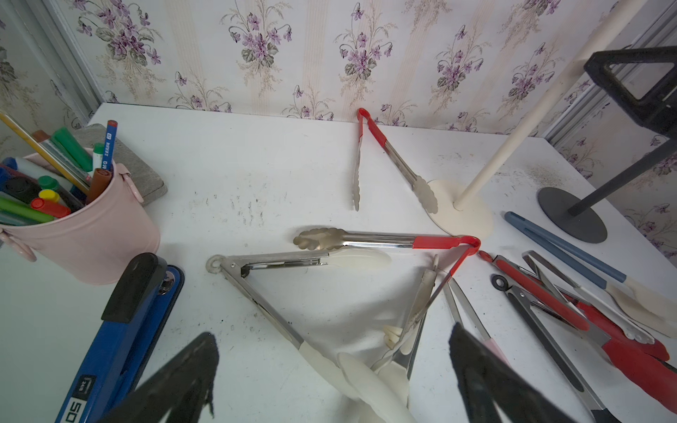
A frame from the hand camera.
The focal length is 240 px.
Between the surface at [580, 305] and the blue stapler seen at [120, 330], the one more in the foreground is the blue stapler seen at [120, 330].
In this photo, of the surface at [112, 47] and the surface at [81, 292], the more distant one is the surface at [112, 47].
Along the camera's viewing axis, the surface at [164, 169] is 38.4 cm out.
Relative to the camera, the surface at [364, 87] sits at a depth of 54.6 cm.
In the real scene, the blue stapler seen at [120, 330] and the surface at [81, 292] are separated by 10.2 cm, point to point.
